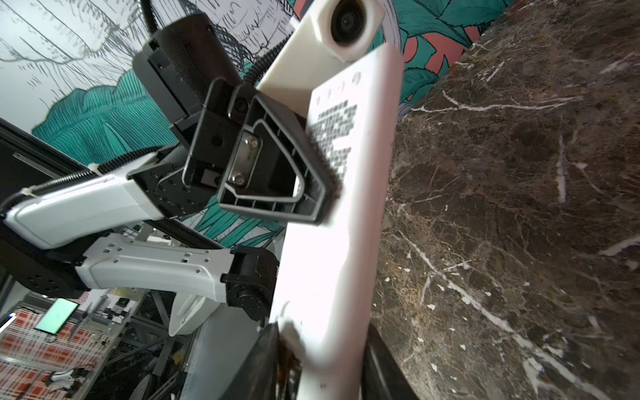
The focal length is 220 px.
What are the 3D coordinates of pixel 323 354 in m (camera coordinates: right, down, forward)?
(0.002, 0.045, 0.074)

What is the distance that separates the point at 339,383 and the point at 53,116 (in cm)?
75.9

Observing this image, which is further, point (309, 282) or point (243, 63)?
point (243, 63)

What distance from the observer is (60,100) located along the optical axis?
0.478 m

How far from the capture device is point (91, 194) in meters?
0.231

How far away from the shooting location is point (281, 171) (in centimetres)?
13.2

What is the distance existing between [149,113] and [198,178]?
0.516m

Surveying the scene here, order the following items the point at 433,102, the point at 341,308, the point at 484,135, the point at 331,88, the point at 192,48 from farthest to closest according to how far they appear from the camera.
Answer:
the point at 433,102 > the point at 484,135 > the point at 192,48 > the point at 331,88 > the point at 341,308

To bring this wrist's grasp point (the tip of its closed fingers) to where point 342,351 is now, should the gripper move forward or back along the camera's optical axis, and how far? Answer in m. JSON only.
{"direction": "back", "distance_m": 0.021}

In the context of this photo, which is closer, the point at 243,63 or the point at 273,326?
the point at 273,326

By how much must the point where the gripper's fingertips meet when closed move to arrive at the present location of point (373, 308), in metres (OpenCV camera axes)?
(0.078, 0.078, 0.212)

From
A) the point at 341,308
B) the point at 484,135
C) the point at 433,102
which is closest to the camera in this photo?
the point at 341,308

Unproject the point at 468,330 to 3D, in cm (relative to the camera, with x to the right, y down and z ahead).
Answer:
(14.5, 11.1, 21.6)

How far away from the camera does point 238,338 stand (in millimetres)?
518

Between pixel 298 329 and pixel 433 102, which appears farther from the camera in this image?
pixel 433 102

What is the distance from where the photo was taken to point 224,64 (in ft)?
0.609

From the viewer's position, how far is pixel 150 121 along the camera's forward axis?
517 mm

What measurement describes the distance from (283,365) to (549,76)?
445 millimetres

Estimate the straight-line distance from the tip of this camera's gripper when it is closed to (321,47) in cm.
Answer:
14.4

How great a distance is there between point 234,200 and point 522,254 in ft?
0.871

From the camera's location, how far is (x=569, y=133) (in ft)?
0.799

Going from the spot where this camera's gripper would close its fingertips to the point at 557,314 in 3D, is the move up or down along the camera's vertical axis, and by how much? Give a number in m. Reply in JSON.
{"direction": "down", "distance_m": 0.029}

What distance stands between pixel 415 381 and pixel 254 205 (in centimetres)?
23.8

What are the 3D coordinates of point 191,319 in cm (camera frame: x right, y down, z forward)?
(-39.5, 32.6, 70.2)

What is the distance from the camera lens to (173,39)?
0.527 ft

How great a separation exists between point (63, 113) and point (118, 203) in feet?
1.543

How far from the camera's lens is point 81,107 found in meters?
0.488
